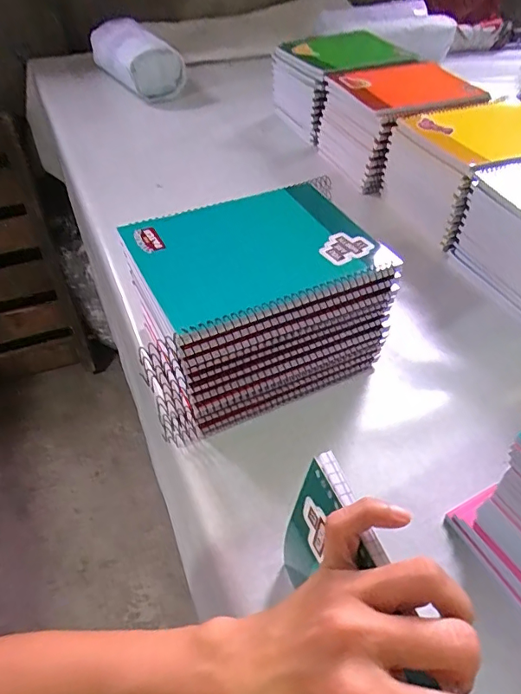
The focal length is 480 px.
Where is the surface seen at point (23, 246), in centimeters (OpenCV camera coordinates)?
(-67.1, -28.6, 136.3)

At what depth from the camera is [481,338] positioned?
1.744ft

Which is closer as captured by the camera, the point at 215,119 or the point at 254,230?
the point at 254,230

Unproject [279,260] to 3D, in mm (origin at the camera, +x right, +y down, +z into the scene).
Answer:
(21, -99, 551)

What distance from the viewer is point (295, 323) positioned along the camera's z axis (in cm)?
38.1

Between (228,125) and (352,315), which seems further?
(228,125)

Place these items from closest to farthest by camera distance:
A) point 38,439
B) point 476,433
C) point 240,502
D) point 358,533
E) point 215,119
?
point 358,533, point 240,502, point 476,433, point 215,119, point 38,439

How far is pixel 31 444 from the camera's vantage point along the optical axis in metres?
1.287

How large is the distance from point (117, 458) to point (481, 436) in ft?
3.471

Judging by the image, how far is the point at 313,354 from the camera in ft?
1.394

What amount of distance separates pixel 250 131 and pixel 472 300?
54.1 centimetres

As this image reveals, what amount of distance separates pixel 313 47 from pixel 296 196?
505mm

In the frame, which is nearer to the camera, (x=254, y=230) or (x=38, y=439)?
(x=254, y=230)

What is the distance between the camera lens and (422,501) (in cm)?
39.2

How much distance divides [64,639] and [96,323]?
1.189m

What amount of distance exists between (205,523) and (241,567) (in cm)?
4.4

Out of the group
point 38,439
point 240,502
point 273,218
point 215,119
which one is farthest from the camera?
point 38,439

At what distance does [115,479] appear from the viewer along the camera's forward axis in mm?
1251

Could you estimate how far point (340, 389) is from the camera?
1.545 feet

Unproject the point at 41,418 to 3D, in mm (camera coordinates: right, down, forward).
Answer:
(-620, 203, 1364)

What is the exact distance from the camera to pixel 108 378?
1432 millimetres

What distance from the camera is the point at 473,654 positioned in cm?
18.2

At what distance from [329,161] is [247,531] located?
26.31 inches
